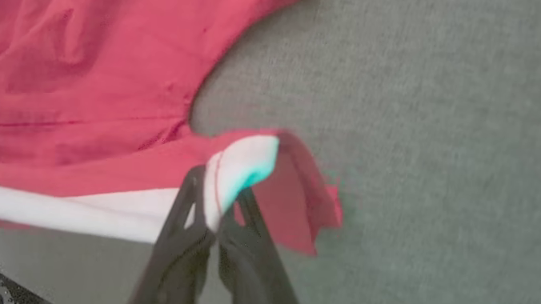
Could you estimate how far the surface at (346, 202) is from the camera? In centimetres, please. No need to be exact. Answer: 20
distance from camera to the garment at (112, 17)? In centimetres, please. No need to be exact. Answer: 23
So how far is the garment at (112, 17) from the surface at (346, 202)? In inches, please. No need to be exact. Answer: 7
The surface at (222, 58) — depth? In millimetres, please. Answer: 220
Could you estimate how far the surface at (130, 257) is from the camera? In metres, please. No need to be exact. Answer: 0.25
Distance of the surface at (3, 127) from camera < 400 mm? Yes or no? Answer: Yes
